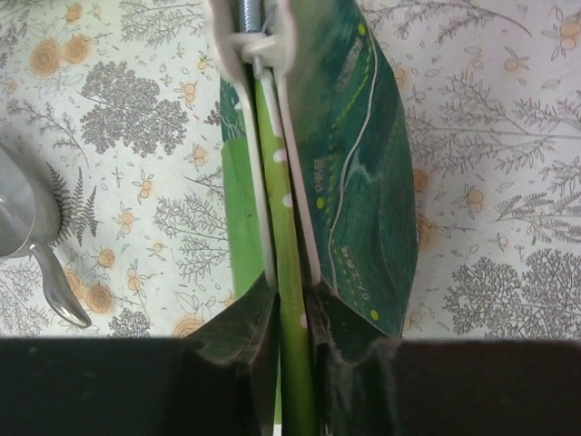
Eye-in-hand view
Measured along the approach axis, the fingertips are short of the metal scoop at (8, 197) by 7.4 in.
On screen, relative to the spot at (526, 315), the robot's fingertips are higher.
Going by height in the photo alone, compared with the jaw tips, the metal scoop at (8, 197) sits higher.
